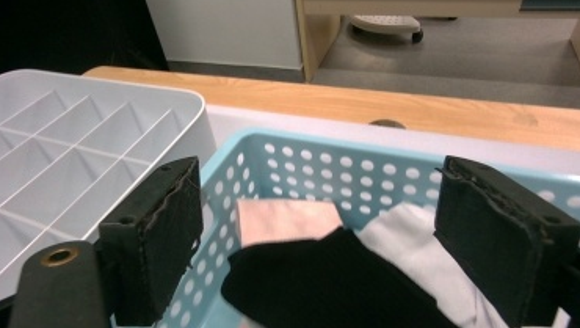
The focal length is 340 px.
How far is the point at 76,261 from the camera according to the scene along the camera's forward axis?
6.0cm

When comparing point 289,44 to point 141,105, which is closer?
point 141,105

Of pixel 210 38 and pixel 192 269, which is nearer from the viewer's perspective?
pixel 192 269

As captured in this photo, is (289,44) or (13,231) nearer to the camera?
(13,231)

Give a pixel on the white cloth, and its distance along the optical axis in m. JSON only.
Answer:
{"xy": [420, 256], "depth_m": 0.220}

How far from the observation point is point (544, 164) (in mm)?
306

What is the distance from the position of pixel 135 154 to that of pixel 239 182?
0.117 meters

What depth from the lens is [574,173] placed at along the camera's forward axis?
0.294m

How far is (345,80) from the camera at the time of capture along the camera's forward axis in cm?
155.5

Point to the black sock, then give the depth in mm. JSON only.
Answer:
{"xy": [328, 281], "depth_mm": 198}

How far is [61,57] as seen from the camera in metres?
1.295

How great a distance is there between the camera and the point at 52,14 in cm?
123.3

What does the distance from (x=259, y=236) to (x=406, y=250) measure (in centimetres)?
9.9

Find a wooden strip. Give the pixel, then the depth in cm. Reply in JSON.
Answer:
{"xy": [447, 109], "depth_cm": 40.8}

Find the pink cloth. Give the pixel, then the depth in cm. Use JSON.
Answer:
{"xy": [284, 220], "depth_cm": 25.6}

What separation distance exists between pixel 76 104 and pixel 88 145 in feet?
0.255

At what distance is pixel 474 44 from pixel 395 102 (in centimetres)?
151.9

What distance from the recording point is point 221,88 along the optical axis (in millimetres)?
510

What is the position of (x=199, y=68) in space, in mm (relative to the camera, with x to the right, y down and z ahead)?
(-460, -490, 1729)

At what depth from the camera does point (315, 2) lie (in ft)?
4.446

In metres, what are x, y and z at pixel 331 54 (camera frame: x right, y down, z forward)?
(0.216, -0.569, 1.751)
